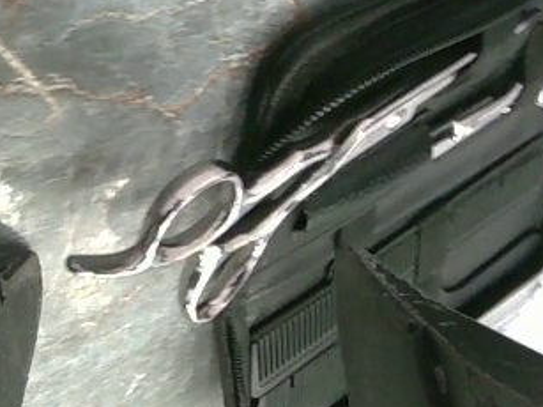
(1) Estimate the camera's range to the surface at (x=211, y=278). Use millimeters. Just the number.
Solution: 196
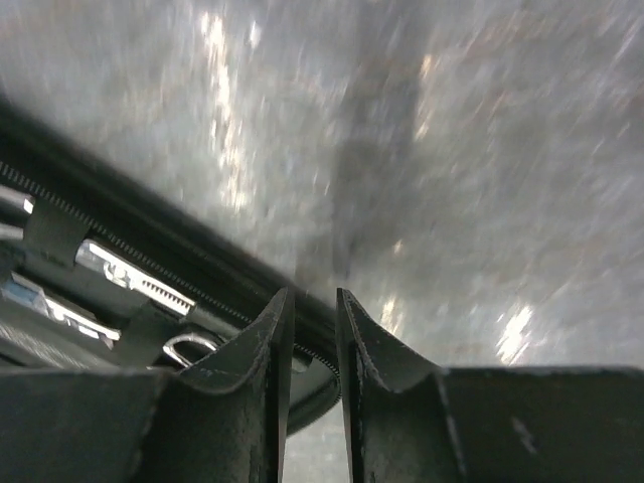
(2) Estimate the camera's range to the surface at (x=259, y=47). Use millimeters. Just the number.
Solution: 113
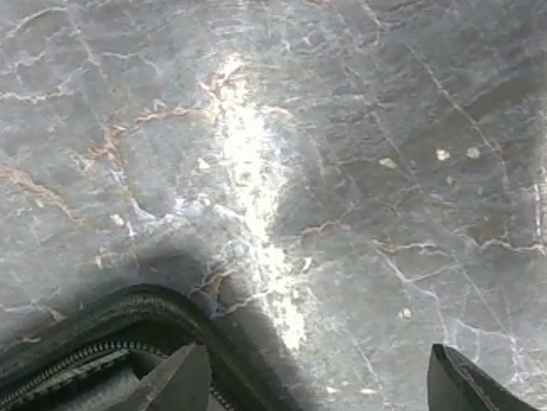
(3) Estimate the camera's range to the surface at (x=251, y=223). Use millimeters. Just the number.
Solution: 176
